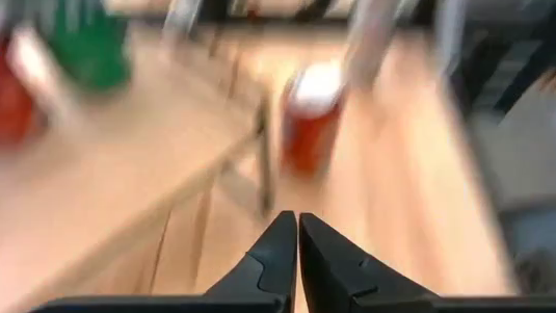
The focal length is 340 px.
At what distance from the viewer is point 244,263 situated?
0.069 metres

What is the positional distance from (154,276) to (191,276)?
0.038 meters

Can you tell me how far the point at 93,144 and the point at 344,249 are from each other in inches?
9.43

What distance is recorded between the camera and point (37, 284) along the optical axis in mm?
188

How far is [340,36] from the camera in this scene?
1.954 ft

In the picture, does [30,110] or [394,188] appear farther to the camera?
[394,188]

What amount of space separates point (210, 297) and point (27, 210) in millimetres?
245

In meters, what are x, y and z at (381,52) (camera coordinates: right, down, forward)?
(0.147, -0.147, 0.485)

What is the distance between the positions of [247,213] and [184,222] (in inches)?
2.83

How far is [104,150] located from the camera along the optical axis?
0.824ft

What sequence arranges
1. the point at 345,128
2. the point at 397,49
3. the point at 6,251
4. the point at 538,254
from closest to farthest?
the point at 6,251, the point at 538,254, the point at 345,128, the point at 397,49

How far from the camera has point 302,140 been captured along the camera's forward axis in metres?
0.347

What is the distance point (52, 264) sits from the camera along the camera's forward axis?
19.6 cm

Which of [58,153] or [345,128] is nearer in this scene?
[58,153]

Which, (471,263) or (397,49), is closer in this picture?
(471,263)

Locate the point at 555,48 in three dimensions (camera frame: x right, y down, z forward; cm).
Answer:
(47.3, -18.4, 59.1)

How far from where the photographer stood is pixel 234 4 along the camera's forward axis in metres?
0.588

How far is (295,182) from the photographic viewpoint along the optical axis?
1.347 ft

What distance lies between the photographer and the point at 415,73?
54.4cm

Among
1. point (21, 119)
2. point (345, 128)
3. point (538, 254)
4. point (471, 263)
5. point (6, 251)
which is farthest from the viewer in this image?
point (345, 128)

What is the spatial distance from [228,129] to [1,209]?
165mm

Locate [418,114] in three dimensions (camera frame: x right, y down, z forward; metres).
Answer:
(0.199, -0.059, 0.486)

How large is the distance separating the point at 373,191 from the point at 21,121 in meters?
0.350
